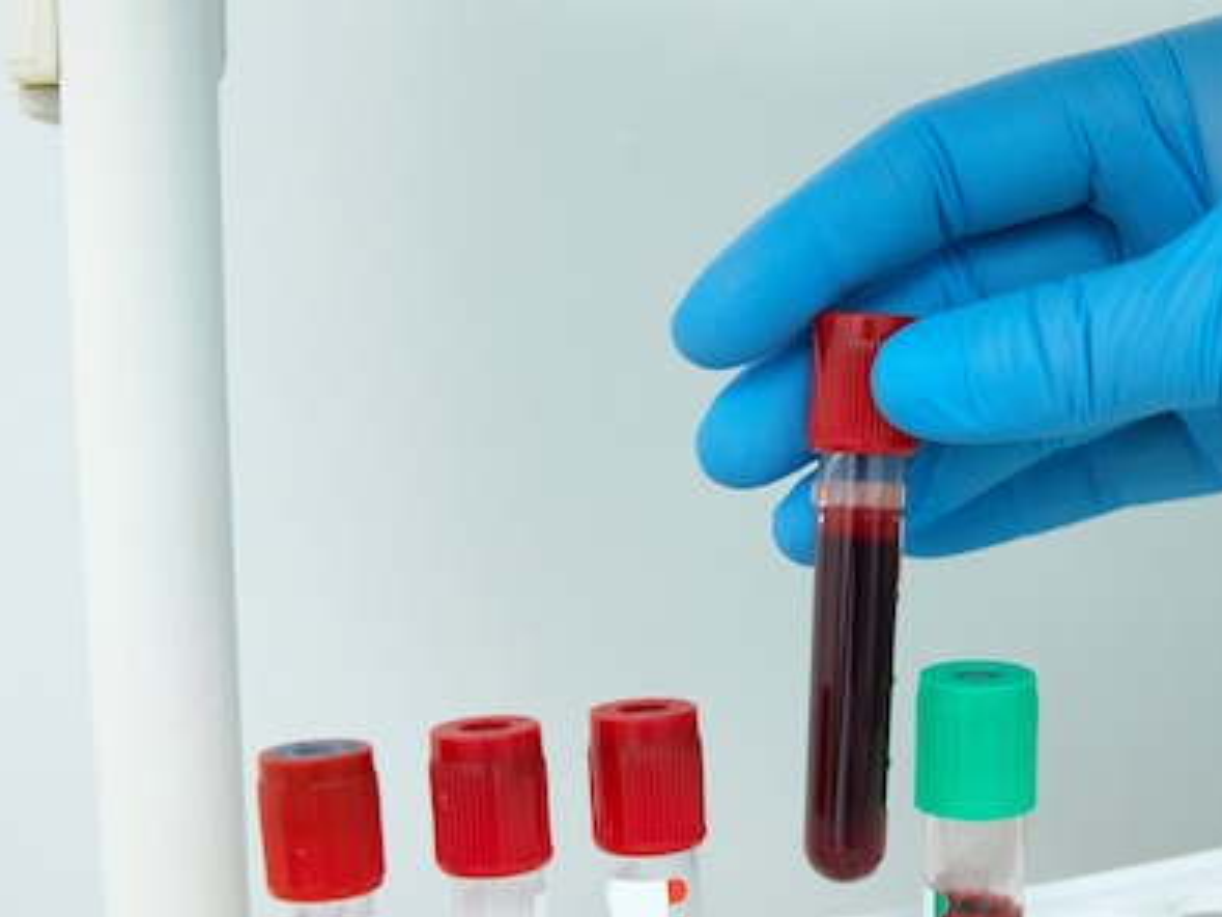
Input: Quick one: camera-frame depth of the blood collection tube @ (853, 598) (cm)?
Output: about 43.0 centimeters
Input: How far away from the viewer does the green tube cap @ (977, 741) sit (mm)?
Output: about 422 millimeters
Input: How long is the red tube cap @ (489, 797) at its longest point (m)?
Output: about 0.021 meters
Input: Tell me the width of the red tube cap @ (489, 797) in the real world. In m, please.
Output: about 0.015 meters
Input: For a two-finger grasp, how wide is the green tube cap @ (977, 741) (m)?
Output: about 0.017 meters
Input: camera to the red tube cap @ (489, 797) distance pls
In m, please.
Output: about 0.391 meters
